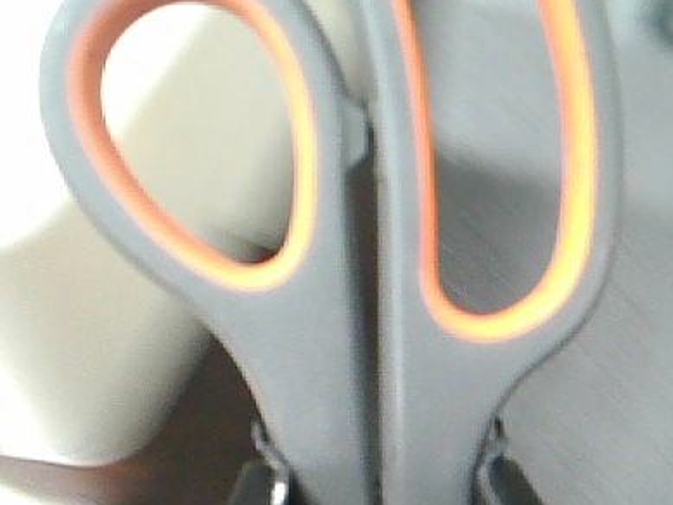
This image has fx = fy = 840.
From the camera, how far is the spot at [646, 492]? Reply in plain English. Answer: From where the picture was taken, the spot at [646, 492] is about 0.404 m away.
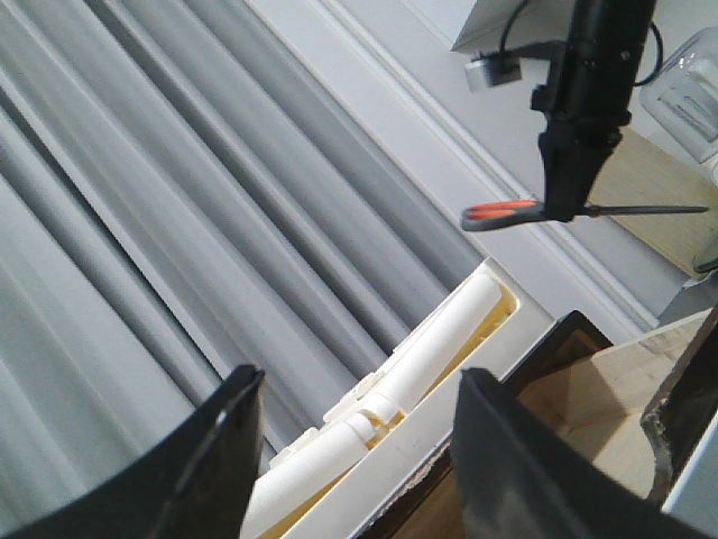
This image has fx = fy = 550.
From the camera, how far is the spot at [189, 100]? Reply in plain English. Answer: From where the picture was taken, the spot at [189, 100] is about 1.095 m away.
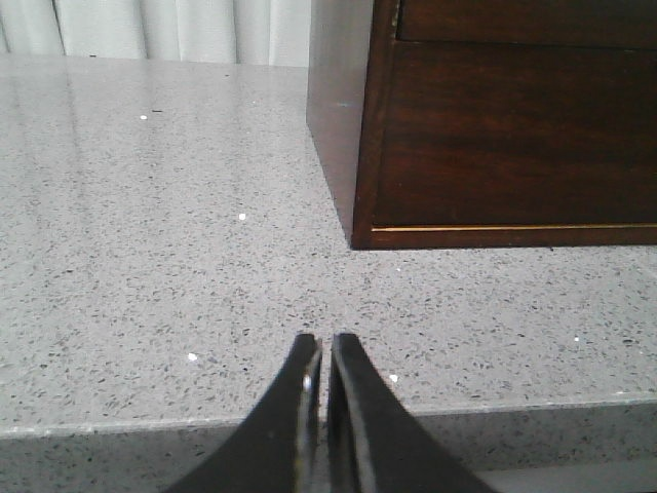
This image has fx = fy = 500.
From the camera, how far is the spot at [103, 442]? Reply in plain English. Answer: From where the picture was taken, the spot at [103, 442] is about 0.187 m away.
